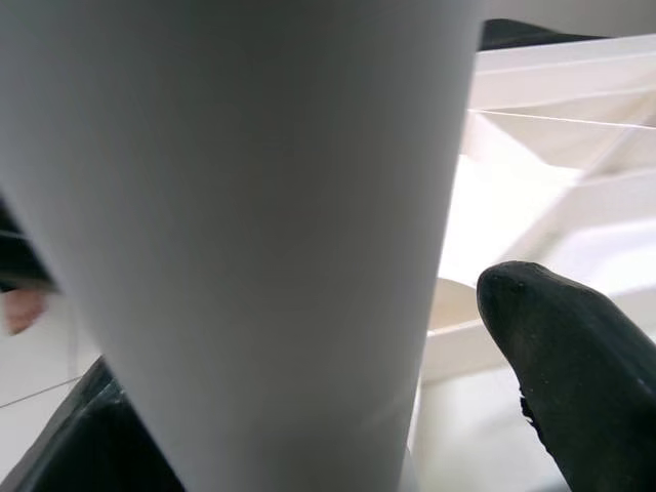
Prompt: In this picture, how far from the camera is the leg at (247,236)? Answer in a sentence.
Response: The camera is separated from the leg at (247,236) by 2.3 in.

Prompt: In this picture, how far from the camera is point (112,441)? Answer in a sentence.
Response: The camera is separated from point (112,441) by 2.4 in.

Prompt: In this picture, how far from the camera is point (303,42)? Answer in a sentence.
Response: The camera is separated from point (303,42) by 1.7 in.

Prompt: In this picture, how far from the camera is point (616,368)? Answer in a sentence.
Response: The camera is separated from point (616,368) by 2.4 in.

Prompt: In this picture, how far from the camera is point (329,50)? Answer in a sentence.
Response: The camera is separated from point (329,50) by 1.7 in.

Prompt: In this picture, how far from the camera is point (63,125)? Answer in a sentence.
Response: The camera is separated from point (63,125) by 1.8 in.

